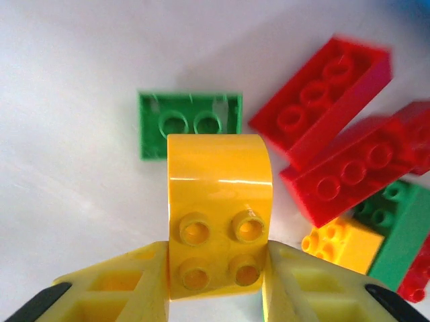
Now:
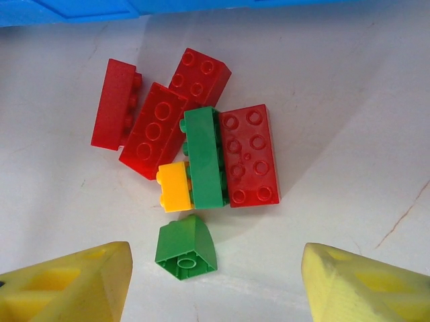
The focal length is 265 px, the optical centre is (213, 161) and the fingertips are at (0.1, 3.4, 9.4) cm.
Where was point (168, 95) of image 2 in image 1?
[396, 143]
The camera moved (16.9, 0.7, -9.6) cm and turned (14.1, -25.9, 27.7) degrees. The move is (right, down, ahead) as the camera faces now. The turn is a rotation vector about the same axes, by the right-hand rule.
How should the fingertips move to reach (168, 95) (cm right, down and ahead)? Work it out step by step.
In image 1: (396, 143)
Lens distortion: small
Without the rotation = (396, 143) rotated by (-14.1, 25.9, -27.7) degrees = (618, 46)
Disparity in x = 618 - 168 = 450 px
Pixels from centre = 618 - 213 = 405 px
Depth = (focal length * move right - pixels from centre * move ahead) / disparity = (265 * 16.9 - 405 * (-9.6)) / 450 = (4478.5 - (-3888)) / 450 = 8366.5 / 450 = 18.6 cm
Right of the camera = (x - centre x) * depth / focal length = (168 - 213) * 18.6 / 265 = -3.2 cm
Down from the camera = (y - centre y) * depth / focal length = (95 - 161) * 18.6 / 265 = -4.6 cm
From the fingertips = (right, down, depth) - fingertips = (-3.2, -4.6, 18.6) - (0.1, 3.4, 9.4) = (-3.3, -8.0, 9.2) cm
Is that point where the fingertips would close? no
